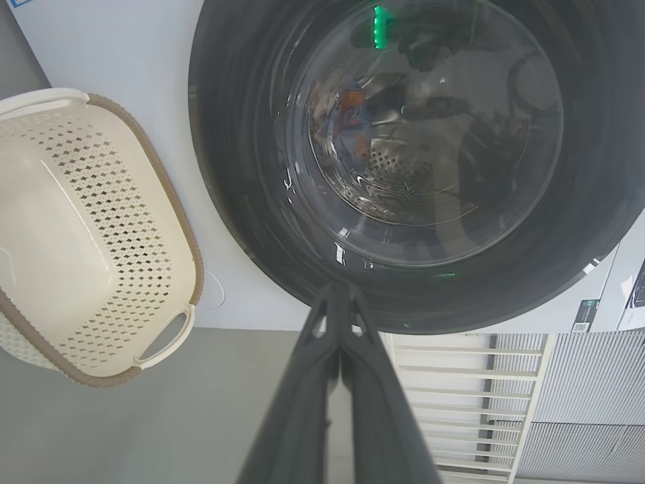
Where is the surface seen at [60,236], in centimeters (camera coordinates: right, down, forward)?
(-34.7, -0.8, 44.9)

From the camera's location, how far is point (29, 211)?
1.359ft

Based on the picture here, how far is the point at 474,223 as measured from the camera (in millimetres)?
375

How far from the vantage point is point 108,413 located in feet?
1.591

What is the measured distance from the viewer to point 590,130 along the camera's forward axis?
0.269 meters

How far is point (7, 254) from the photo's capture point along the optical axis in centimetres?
38.9

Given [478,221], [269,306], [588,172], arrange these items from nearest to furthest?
1. [588,172]
2. [478,221]
3. [269,306]

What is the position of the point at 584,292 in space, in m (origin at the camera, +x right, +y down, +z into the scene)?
(0.337, 0.066, 0.393)

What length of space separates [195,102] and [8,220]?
0.270 metres

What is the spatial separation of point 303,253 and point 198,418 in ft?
1.521

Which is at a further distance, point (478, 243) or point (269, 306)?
point (269, 306)

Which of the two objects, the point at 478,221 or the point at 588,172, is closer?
the point at 588,172

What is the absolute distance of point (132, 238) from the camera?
0.486 metres

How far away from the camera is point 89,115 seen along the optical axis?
0.351 m

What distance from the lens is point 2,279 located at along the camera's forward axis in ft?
1.255

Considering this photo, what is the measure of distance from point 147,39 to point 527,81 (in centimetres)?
38.9

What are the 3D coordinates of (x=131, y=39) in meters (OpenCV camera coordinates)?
(-0.205, -0.217, 0.352)

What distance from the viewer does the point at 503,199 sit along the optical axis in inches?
13.61

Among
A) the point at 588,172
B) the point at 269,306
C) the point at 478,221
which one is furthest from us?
the point at 269,306

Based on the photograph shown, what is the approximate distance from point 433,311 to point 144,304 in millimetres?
398

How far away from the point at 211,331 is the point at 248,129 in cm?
50.6

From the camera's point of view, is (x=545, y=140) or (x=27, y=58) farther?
(x=27, y=58)

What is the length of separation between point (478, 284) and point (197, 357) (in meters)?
0.549
